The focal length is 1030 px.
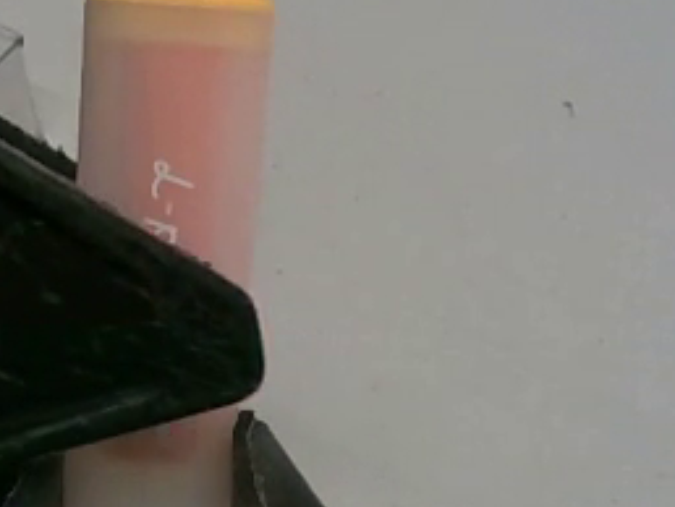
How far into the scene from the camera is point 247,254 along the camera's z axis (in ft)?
0.44

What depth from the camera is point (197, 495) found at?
13.6 centimetres

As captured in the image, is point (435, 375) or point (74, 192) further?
point (435, 375)

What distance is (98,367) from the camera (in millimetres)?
110

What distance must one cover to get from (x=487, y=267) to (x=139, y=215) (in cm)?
33.5

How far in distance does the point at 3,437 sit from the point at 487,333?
33.7 centimetres

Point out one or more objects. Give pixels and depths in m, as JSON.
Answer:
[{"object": "uncapped orange highlighter", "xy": [176, 108], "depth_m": 0.124}]

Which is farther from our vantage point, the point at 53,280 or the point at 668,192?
the point at 668,192

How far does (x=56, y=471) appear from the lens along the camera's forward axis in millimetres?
125

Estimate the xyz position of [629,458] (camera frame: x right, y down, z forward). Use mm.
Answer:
(107, 77, 393)

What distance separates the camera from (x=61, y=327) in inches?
4.23

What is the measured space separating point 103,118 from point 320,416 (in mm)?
291

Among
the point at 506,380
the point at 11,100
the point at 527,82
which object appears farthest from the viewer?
the point at 527,82

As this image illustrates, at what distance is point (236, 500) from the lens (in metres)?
0.12

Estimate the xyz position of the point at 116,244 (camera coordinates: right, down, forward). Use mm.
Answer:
(-24, -1, 108)

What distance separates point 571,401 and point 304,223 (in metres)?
0.14

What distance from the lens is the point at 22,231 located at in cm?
10.5

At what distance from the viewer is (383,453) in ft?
1.29
